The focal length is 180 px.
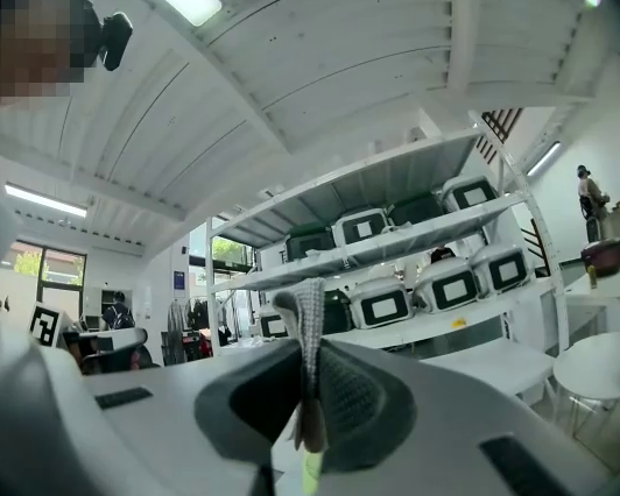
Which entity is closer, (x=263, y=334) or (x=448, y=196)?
(x=448, y=196)

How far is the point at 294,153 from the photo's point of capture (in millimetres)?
1788

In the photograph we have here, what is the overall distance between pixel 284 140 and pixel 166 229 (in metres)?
2.614

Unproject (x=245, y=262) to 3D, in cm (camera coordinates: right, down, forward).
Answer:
(-219.4, 49.2, 571.9)

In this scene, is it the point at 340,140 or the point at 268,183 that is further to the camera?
the point at 268,183

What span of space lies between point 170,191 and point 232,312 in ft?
12.181

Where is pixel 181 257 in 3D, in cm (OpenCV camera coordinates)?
(-328.7, 24.5, 387.7)

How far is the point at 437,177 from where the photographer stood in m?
1.086

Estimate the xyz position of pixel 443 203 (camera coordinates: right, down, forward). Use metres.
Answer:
(0.735, -0.249, 0.817)

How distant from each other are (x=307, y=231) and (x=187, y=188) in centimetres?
205.3

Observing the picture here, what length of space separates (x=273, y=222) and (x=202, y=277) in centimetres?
421.9

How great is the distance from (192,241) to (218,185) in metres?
2.964

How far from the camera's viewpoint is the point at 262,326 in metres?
1.086

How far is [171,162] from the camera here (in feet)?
5.182

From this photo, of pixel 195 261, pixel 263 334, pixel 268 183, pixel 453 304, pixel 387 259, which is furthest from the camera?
pixel 195 261

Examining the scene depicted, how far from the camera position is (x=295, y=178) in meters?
1.856

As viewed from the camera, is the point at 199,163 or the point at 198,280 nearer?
the point at 199,163

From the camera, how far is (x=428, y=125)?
1277 millimetres

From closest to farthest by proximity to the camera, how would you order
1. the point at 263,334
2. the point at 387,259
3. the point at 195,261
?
the point at 263,334, the point at 387,259, the point at 195,261

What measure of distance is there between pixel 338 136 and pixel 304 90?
574 millimetres

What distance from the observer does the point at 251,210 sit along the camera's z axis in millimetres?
1116

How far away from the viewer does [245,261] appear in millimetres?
5715

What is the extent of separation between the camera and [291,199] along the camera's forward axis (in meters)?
1.082
